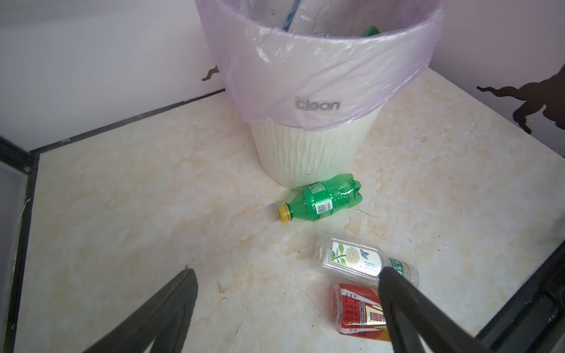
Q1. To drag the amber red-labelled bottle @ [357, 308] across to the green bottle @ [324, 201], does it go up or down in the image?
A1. up

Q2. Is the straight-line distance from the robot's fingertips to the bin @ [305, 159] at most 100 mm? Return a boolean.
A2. false

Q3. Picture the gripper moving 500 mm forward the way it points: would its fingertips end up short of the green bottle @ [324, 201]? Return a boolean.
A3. false

